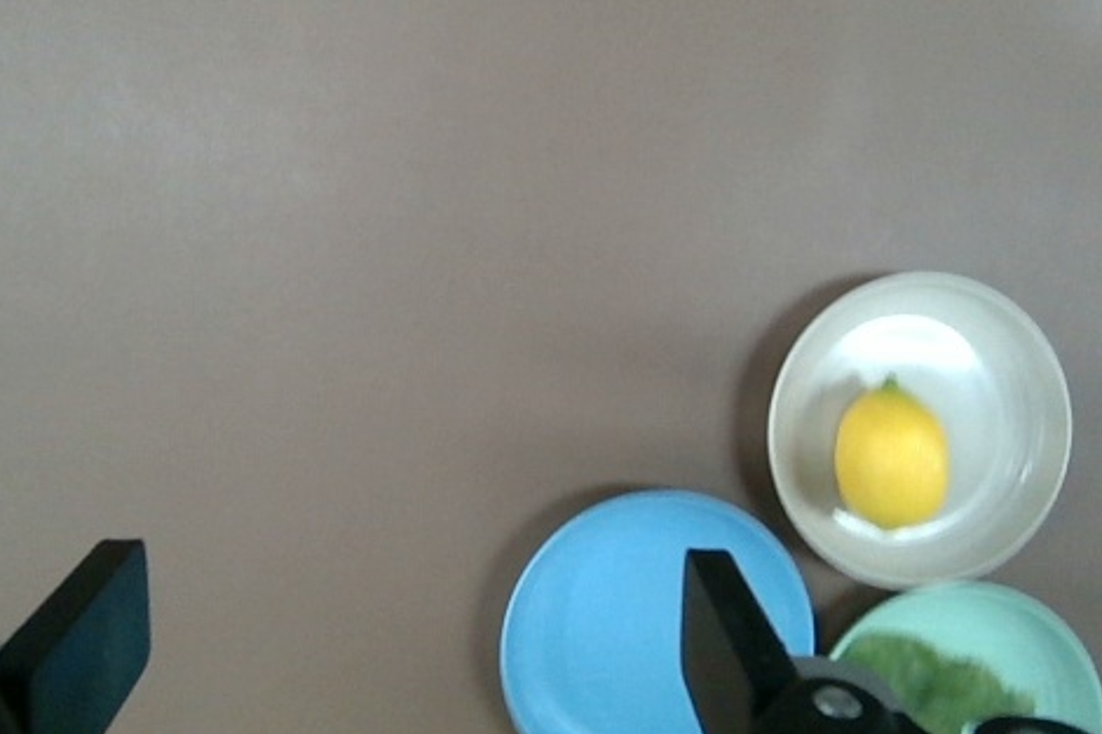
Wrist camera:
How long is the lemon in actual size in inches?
3.6
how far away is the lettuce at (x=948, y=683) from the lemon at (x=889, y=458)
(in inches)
6.8
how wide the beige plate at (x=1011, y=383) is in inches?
7.7
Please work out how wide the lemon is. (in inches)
2.6
